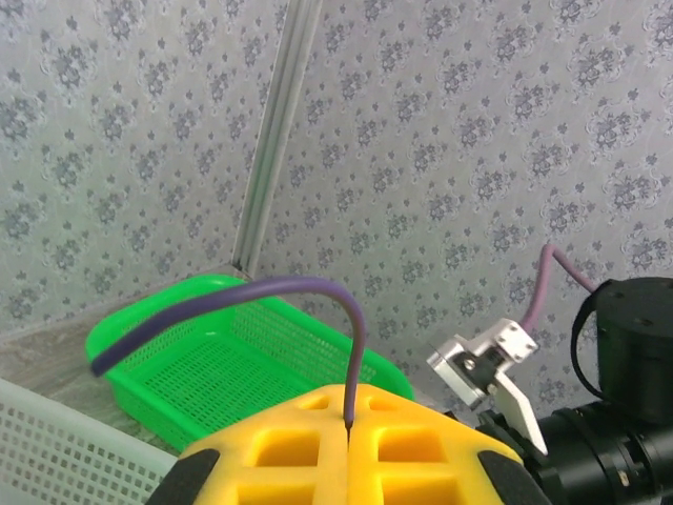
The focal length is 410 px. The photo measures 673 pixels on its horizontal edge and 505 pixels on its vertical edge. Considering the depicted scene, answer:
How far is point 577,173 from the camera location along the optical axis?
1.895ft

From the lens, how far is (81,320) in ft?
2.059

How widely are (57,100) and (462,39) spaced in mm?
554

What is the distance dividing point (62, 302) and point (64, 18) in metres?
0.392

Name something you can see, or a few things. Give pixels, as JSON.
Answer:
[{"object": "dark purple cable", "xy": [263, 289]}]

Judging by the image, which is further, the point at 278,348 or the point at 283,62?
the point at 283,62

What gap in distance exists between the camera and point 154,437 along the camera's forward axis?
0.491m

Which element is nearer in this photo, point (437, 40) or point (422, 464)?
point (422, 464)

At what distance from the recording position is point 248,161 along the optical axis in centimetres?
81.8

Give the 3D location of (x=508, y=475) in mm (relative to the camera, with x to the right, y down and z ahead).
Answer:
(23, 31, 57)

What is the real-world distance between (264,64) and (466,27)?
0.346 m

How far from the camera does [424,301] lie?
2.447 ft

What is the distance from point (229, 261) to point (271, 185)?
0.659 ft

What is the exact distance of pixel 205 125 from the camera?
2.261 feet

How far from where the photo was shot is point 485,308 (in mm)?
690

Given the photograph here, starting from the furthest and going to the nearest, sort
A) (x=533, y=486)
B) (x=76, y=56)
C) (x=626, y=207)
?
(x=626, y=207)
(x=76, y=56)
(x=533, y=486)

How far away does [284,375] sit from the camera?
2.095 ft

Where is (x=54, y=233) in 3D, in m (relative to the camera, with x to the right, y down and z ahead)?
(-0.394, -0.028, 0.560)
